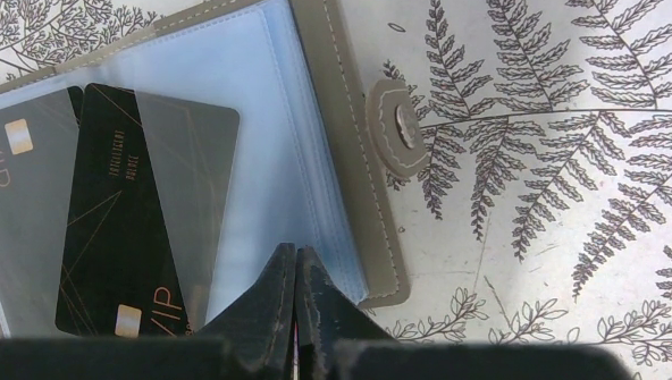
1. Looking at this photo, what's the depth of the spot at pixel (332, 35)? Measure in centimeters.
Roughly 14.6 centimeters from the viewpoint.
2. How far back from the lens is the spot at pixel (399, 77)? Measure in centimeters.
It's 14.5 centimeters away.
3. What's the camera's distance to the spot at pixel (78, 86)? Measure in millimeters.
Somewhere near 155 millimeters.
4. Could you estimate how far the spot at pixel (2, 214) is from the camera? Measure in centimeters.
Roughly 16.4 centimeters.
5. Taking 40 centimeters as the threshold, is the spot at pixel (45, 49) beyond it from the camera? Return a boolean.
false
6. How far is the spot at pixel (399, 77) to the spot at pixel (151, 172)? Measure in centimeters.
Around 8.1 centimeters.
